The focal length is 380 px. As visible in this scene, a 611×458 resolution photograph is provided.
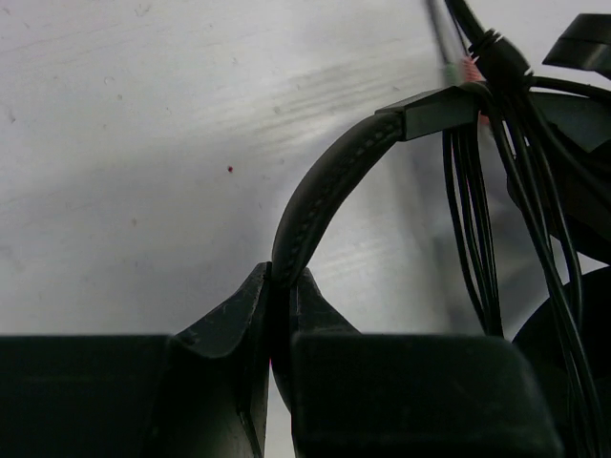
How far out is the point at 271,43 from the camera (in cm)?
16.5

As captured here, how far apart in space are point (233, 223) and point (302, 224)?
0.069 m

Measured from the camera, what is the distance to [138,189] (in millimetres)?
167

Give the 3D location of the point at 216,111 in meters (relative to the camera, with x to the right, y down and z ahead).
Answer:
(-0.036, -0.054, 0.166)

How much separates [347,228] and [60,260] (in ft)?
0.438

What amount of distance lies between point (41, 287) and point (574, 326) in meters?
0.216

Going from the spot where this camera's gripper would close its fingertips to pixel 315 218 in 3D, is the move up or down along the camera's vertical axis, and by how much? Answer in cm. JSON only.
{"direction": "up", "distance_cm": 2.1}

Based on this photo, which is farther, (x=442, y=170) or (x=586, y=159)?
(x=442, y=170)

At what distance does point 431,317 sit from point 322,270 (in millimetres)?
69

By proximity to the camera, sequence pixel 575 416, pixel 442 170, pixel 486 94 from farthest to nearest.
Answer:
pixel 442 170, pixel 575 416, pixel 486 94

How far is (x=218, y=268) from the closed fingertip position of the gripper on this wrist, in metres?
0.045

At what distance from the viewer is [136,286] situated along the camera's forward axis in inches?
6.88

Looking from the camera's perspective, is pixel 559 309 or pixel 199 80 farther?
pixel 199 80

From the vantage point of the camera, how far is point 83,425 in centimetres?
2.9

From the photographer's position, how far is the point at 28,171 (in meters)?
0.157

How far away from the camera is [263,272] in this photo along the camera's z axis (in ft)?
0.433

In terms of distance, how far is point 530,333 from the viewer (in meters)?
0.165

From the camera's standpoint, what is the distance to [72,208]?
16.3 cm

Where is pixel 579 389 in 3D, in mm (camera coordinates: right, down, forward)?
(104, 58, 138)

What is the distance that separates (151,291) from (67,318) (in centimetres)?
4.0

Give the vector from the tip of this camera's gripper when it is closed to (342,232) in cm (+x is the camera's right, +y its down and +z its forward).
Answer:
(2.7, -1.7, 3.8)

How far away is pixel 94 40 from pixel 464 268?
199 millimetres

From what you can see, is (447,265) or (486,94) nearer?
(486,94)

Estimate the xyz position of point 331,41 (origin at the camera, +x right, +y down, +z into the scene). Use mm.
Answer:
(15, -87, 169)

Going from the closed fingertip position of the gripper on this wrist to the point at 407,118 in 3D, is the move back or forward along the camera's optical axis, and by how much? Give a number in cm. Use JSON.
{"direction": "back", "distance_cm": 3.4}

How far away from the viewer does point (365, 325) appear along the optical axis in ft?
0.655

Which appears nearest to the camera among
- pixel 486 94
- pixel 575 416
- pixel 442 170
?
pixel 486 94
